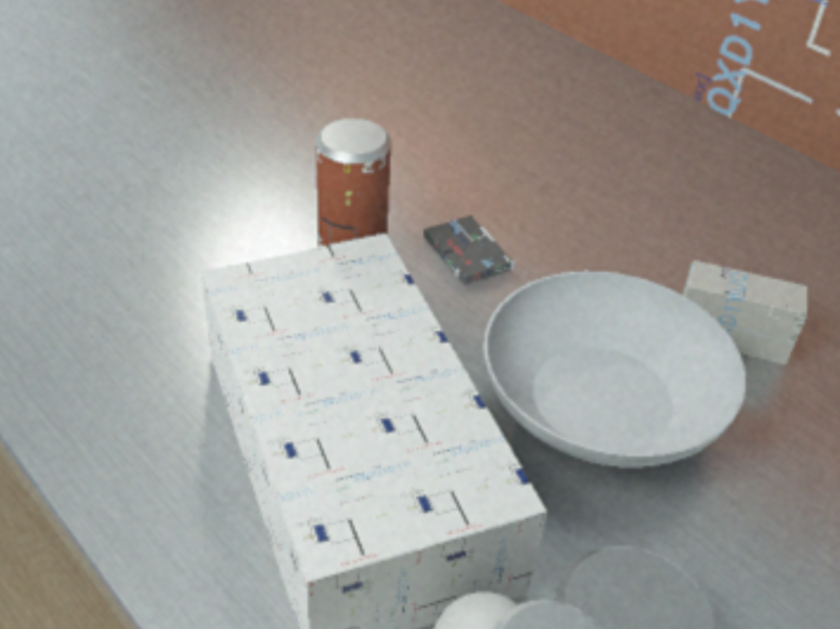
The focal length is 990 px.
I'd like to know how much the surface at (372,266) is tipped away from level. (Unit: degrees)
0
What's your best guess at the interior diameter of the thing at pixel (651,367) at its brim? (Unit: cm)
17
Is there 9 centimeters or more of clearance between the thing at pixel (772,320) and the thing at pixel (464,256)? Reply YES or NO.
YES
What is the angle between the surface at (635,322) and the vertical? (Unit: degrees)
50
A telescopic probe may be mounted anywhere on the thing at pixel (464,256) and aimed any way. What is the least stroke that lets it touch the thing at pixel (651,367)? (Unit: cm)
7
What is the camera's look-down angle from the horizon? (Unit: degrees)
43
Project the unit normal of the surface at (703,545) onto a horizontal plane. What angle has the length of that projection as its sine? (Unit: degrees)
0
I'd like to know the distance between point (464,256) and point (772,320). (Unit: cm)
23
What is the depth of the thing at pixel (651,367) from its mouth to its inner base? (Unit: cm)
4
